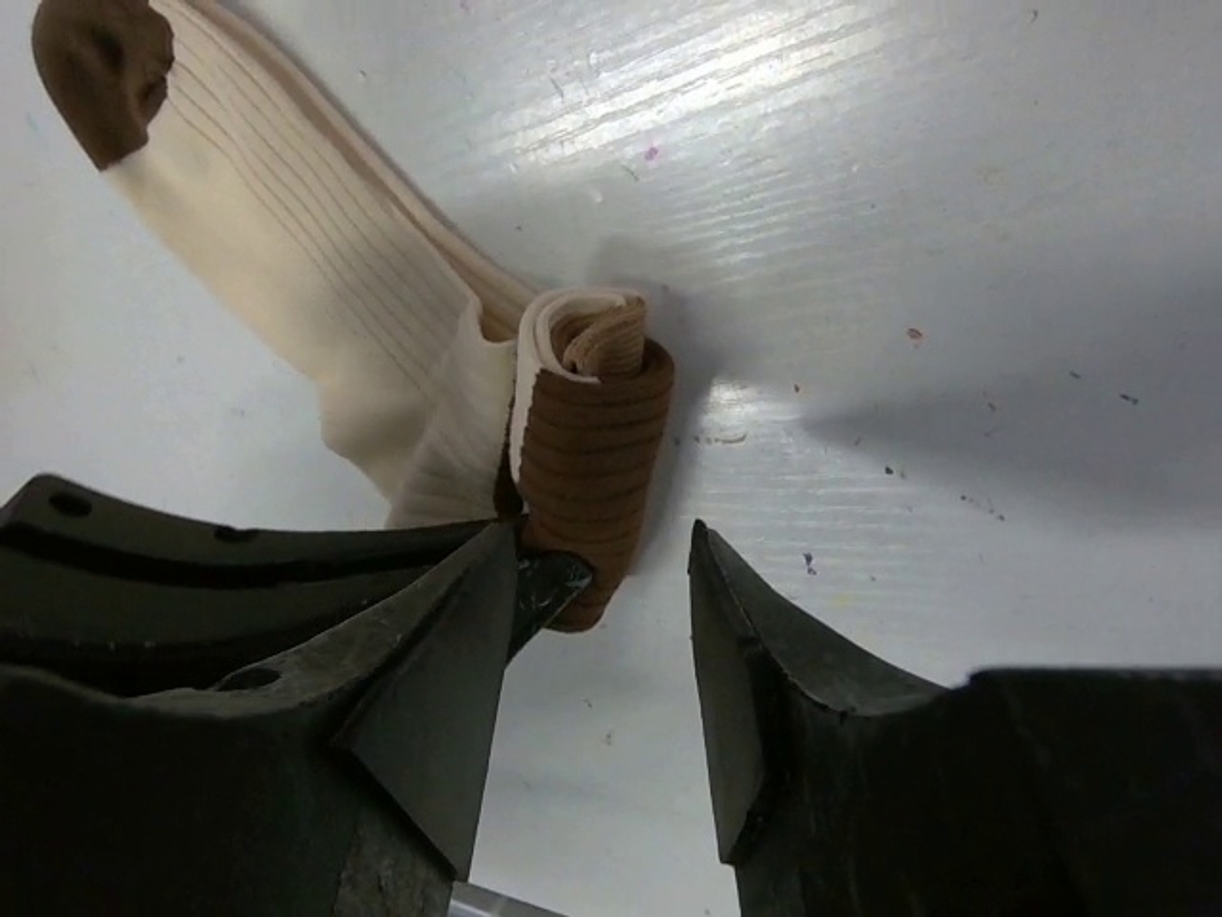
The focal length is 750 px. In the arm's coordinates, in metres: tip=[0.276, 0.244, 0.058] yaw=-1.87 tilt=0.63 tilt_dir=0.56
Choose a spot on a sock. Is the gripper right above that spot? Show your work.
Sock: at (197, 119)
Going straight down, the gripper lands at: (701, 451)
Error right in the picture ≈ -0.155 m
Error up in the picture ≈ 0.074 m
Picture right, in the arm's axes = (cos(yaw), sin(yaw)) = (cos(-1.87), sin(-1.87)) = (-0.295, -0.956)
Picture up, in the arm's axes = (-sin(yaw), cos(yaw)) = (0.956, -0.295)
Move = error right × picture right + error up × picture up = -0.155 × (-0.295, -0.956) + 0.074 × (0.956, -0.295) = (0.116, 0.126) m
New position = tip + move = (0.276, 0.244) + (0.116, 0.126) = (0.392, 0.370) m
Length of the move = √(0.116² + 0.126²) = 0.171 m
Lined up (within 0.02 m)? 0.171 ≥ 0.02, so no
